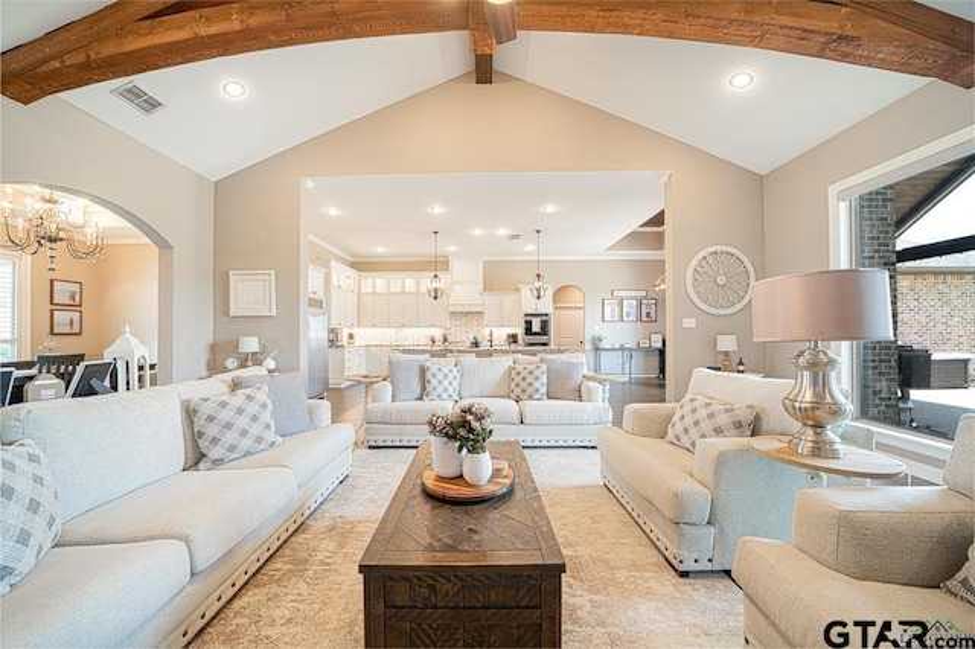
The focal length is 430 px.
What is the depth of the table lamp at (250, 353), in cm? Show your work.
Edge pixels: (248, 336), (248, 366)
Actual size ≈ 34.3 cm
Size in the image = 366 - 336 = 30 px
Depth = focal length * actual size / size in the image = 430 * 34.3 / 30 = 491.6 cm
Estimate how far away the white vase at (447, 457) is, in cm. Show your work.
Edge pixels: (447, 438), (447, 478)
Actual size ≈ 18.9 cm
Size in the image = 478 - 438 = 40 px
Depth = focal length * actual size / size in the image = 430 * 18.9 / 40 = 203.2 cm
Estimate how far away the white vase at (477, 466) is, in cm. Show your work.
Edge pixels: (477, 453), (477, 486)
Actual size ≈ 15.0 cm
Size in the image = 486 - 453 = 33 px
Depth = focal length * actual size / size in the image = 430 * 15.0 / 33 = 195.5 cm
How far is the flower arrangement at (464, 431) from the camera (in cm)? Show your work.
Edge pixels: (427, 427), (493, 427)
Actual size ≈ 30.4 cm
Size in the image = 493 - 427 = 66 px
Depth = focal length * actual size / size in the image = 430 * 30.4 / 66 = 198.1 cm
